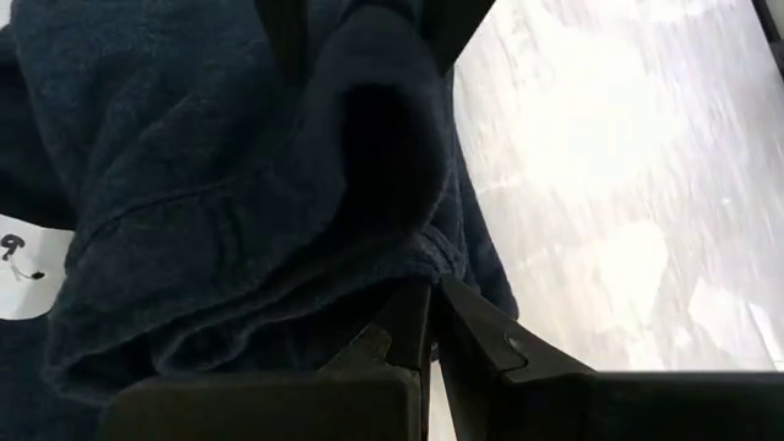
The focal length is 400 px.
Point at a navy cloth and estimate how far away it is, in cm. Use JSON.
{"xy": [260, 195], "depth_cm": 10.6}
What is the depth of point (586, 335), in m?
0.199
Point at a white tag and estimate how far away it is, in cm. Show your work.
Position in the image: (33, 245)
Edges: (36, 226), (36, 316)
Apparent span = 316 - 226 = 90 px
True span ≈ 2.8 cm
Distance from the camera = focal length * true span / apparent span = 400 * 2.8 / 90 = 12.4 cm
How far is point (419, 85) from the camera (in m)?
0.089
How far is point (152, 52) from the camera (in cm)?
13.3
